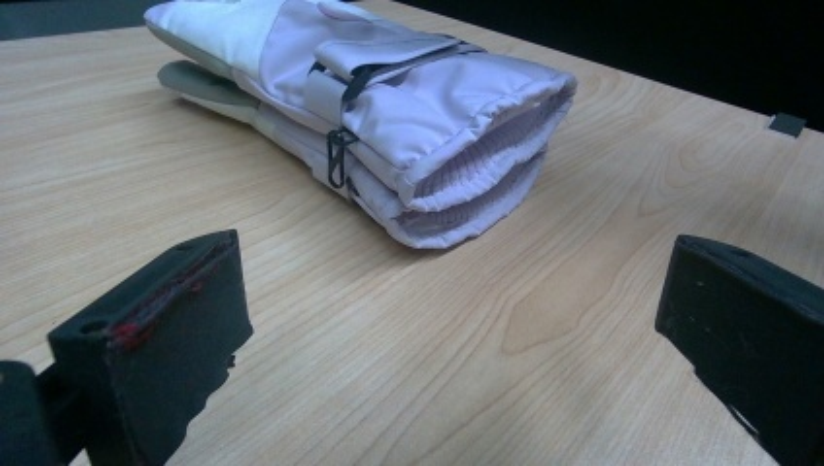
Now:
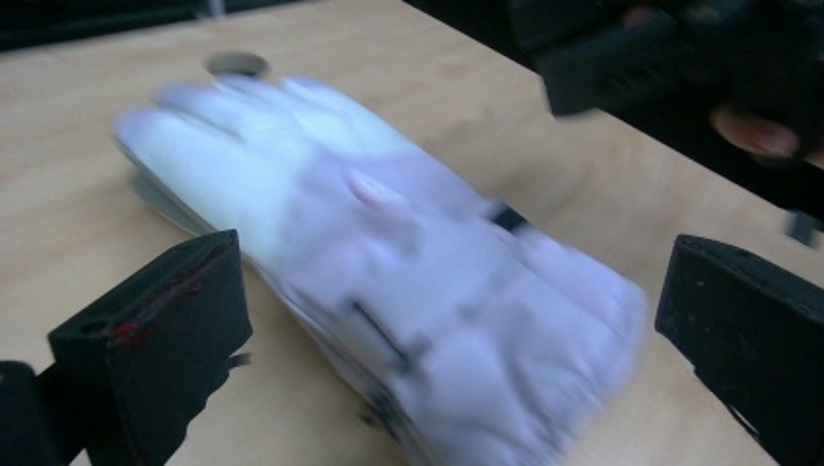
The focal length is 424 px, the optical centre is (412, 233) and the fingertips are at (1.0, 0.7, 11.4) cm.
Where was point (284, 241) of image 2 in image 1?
[267, 47]
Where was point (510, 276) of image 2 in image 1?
[449, 56]
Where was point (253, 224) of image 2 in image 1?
[245, 44]
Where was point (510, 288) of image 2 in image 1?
[448, 61]
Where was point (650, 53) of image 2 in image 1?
out of view
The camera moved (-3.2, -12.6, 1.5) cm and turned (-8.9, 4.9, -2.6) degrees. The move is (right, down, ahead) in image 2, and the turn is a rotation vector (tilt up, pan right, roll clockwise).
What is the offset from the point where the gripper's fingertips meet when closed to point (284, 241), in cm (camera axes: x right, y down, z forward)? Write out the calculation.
In image 1: (267, 47)
Lens distortion: small
Corrected for the turn = (267, 47) rotated by (8.9, -4.9, 2.6) degrees = (221, -55)
Parallax in y = -55 - 241 = -296 px
Pixels from centre = -55 - 233 = -288 px
Depth = (focal length · move down - pixels from centre · move ahead) / parallax = (424 · (-12.6) - (-288) · 1.5) / (-296) = (-5342.4 - (-432)) / (-296) = -4910.4 / (-296) = 16.6 cm
Right of the camera = (x - centre x) · depth / focal length = (284 - 412) · 16.6 / 424 = -5.0 cm
Down from the camera = (y - centre y) · depth / focal length = (241 - 233) · 16.6 / 424 = 0.3 cm
From the fingertips = (right, down, depth) - fingertips = (-5.0, 0.3, 16.6) - (1.0, 0.7, 11.4) = (-6.0, -0.4, 5.2) cm
Between the fingers? no
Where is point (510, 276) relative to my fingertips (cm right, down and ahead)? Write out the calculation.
In image 1: (449, 56)
Lens distortion: small
Corrected for the turn = (449, 56) rotated by (8.9, -4.9, 2.6) degrees = (424, -25)
Parallax in y = -25 - 276 = -301 px
Pixels from centre = -25 - 233 = -258 px
Depth = (focal length · move down - pixels from centre · move ahead) / parallax = (424 · (-12.6) - (-258) · 1.5) / (-301) = (-5342.4 - (-387)) / (-301) = -4955.4 / (-301) = 16.5 cm
Right of the camera = (x - centre x) · depth / focal length = (510 - 412) · 16.5 / 424 = 3.8 cm
Down from the camera = (y - centre y) · depth / focal length = (276 - 233) · 16.5 / 424 = 1.7 cm
From the fingertips = (right, down, depth) - fingertips = (3.8, 1.7, 16.5) - (1.0, 0.7, 11.4) = (2.8, 1.0, 5.1) cm
Between the fingers? no
